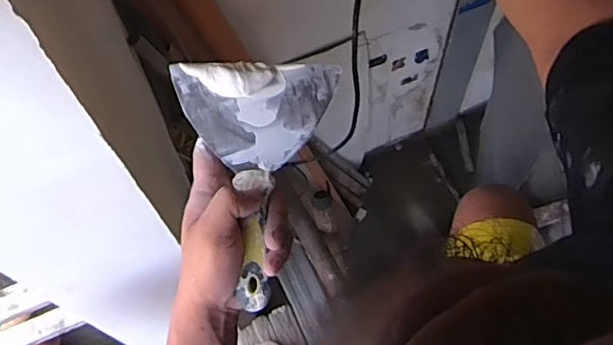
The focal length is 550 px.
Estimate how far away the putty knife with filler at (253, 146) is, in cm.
45.8
